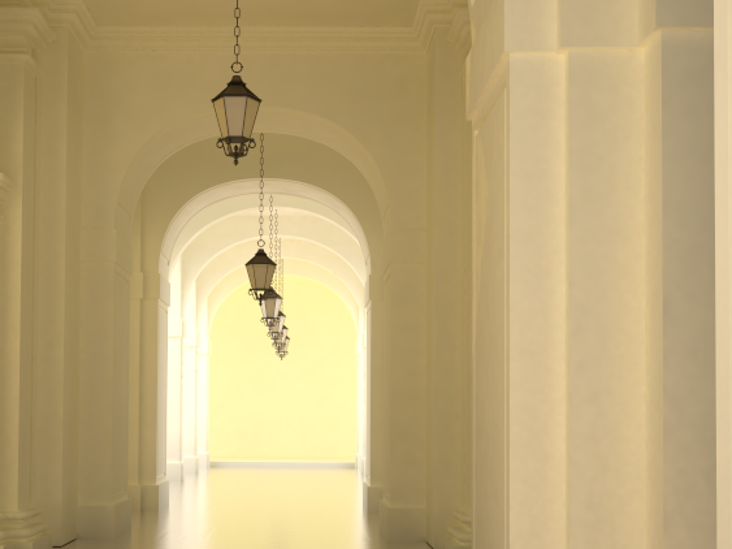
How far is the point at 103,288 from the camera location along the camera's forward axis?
14.6 m

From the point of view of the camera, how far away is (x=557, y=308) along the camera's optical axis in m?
6.28

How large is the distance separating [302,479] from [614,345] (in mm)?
23184

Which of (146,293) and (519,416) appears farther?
(146,293)

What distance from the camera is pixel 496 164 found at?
22.4 ft

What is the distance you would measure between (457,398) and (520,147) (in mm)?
7624

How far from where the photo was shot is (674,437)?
582 centimetres

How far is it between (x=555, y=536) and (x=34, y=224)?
9.11 metres

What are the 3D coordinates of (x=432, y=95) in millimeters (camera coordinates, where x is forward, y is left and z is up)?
(14484, -810, 2197)

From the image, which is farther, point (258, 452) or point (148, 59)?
point (258, 452)

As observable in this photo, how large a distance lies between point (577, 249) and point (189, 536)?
9701 mm

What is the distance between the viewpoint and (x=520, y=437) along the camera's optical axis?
20.3 ft

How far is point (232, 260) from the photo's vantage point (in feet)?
106

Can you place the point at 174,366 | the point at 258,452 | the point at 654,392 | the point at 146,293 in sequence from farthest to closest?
the point at 258,452
the point at 174,366
the point at 146,293
the point at 654,392

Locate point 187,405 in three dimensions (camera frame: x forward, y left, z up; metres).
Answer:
(31.61, 5.01, -3.67)

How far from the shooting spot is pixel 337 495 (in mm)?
22932

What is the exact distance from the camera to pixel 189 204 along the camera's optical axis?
1965 cm

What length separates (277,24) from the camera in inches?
585

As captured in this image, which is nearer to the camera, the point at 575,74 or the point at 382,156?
the point at 575,74

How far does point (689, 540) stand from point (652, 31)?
2.61 m

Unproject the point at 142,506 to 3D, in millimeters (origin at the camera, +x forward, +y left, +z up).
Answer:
(18627, 3740, -3881)

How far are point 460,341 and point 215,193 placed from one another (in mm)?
7643

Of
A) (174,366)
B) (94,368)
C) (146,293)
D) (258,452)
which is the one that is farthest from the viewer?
(258,452)
